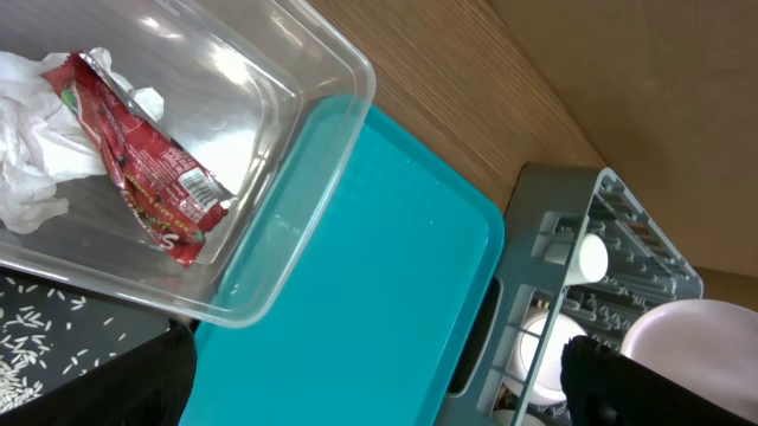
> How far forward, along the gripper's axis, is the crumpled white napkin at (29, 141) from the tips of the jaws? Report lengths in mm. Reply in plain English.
I'd say 133 mm.
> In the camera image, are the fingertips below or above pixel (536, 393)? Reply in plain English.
The fingertips appear above pixel (536, 393) in the camera image.
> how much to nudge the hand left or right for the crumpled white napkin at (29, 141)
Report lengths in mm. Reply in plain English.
Around 191 mm left.
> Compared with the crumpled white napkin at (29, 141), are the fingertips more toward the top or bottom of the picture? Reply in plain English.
The fingertips are nearer the bottom of the picture than the crumpled white napkin at (29, 141).
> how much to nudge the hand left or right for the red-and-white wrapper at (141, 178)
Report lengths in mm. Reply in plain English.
Just about 151 mm left.
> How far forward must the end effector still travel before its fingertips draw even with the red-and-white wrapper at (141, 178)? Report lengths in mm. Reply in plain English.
That'd be 155 mm.
